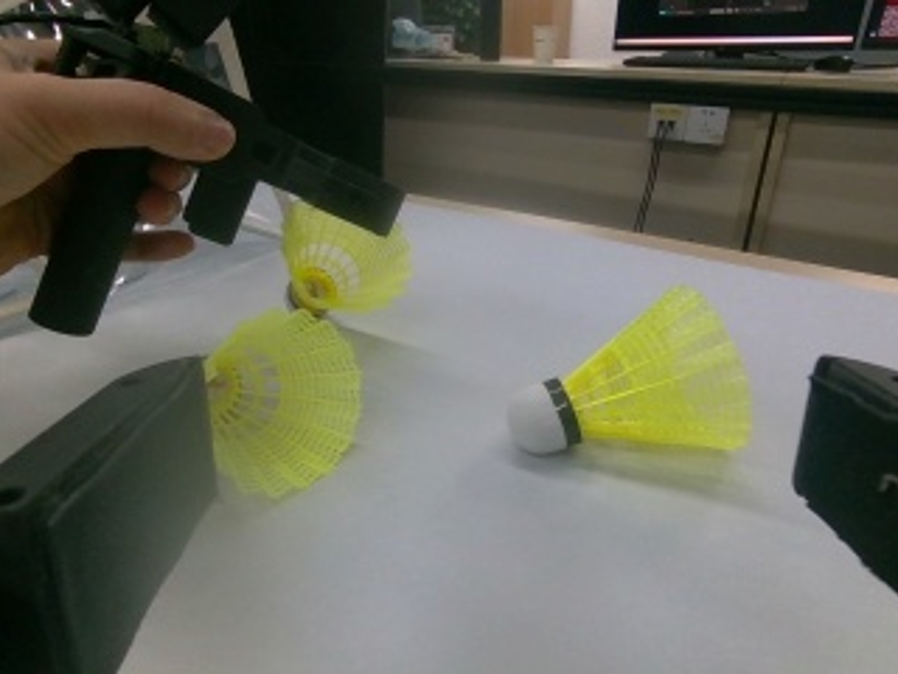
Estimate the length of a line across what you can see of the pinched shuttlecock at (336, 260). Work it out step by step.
Real size ≈ 6.6 cm
Opposite edges: (282, 247), (407, 278)
Size in pixels = √((407 − 282)² + (278 − 247)²) = 129 px
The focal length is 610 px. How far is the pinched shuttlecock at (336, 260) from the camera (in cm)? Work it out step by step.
Depth = focal length × real size / size in pixels = 610 × 6.6 / 129 = 31.2 cm
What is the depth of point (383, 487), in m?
0.22
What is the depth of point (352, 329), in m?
0.33
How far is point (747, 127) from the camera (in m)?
1.40
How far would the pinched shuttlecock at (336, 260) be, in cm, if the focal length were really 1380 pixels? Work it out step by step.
Depth = focal length × real size / size in pixels = 1380 × 6.6 / 129 = 70.6 cm
